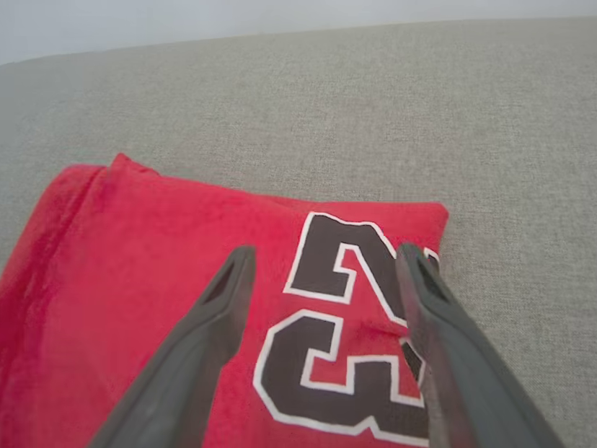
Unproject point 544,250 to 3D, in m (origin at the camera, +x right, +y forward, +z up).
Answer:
(0.127, 0.169, -0.013)

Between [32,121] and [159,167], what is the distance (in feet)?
0.58

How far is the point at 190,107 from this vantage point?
308 mm

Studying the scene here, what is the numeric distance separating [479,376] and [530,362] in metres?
0.11

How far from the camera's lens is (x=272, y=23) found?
53.8 centimetres

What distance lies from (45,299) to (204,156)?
129 millimetres

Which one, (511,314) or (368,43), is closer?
(511,314)

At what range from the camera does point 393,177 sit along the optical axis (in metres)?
0.22

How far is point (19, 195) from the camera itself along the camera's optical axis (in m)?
0.29

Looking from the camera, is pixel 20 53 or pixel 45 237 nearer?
pixel 45 237

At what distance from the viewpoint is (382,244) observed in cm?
15.9

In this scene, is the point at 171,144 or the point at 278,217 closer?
the point at 278,217

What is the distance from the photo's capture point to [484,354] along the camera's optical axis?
2.61 inches

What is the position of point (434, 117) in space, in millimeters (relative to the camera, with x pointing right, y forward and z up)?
(95, 242, 74)

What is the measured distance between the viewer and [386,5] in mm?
480

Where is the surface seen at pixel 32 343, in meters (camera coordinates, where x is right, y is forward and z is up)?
(-0.133, 0.185, -0.060)

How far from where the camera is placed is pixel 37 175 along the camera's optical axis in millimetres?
296

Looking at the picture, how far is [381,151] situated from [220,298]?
17.5cm

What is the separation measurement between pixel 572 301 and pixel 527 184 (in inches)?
2.86

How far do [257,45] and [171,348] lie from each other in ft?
1.17

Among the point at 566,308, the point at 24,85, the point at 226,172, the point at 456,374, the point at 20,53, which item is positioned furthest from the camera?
the point at 20,53

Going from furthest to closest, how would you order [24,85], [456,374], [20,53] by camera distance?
1. [20,53]
2. [24,85]
3. [456,374]

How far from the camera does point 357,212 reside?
0.18 m
